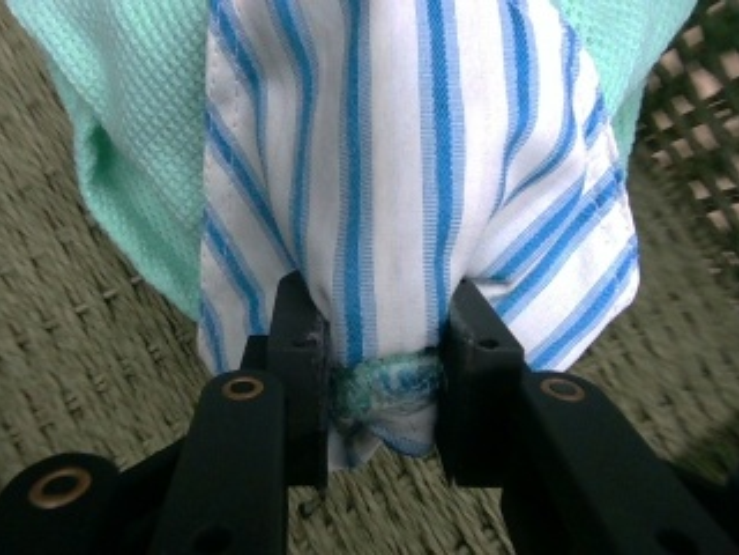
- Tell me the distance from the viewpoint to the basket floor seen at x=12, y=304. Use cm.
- about 15.8 cm
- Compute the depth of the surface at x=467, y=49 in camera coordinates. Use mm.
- about 75 mm
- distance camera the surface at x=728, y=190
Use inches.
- about 6.6 in
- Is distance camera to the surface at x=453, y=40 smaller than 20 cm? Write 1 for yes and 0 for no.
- 1
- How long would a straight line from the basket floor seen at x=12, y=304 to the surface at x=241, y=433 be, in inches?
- about 5.6 in
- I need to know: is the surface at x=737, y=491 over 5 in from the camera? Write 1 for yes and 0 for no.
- 0
